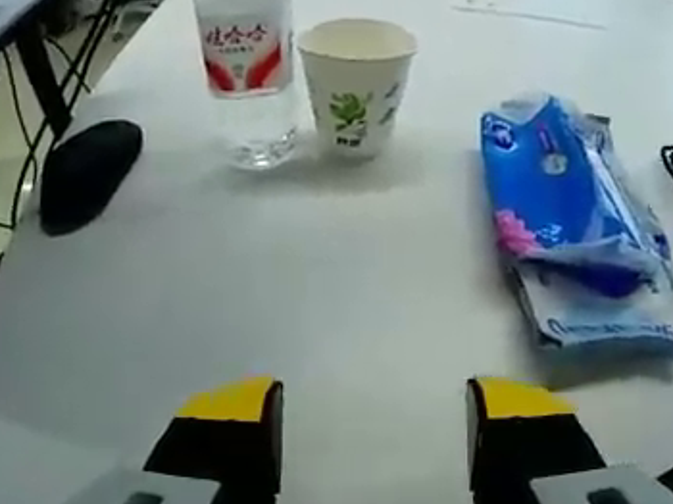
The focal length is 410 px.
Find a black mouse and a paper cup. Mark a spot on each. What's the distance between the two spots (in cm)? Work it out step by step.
Black mouse: at (87, 164), depth ~ 22.6 cm
Paper cup: at (348, 62), depth ~ 21.4 cm
Gap in the image plane ~ 18.9 cm
Depth gap = 22.6 - 21.4 = 1.2 cm
Total distance = sqrt(gap in the image plane**2 + depth gap**2) = sqrt(18.9**2 + 1.2**2) = 18.9 cm
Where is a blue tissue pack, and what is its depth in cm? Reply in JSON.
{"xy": [583, 245], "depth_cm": 19.0}
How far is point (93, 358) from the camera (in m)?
0.16
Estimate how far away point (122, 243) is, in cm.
21.5
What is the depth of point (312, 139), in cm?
29.1
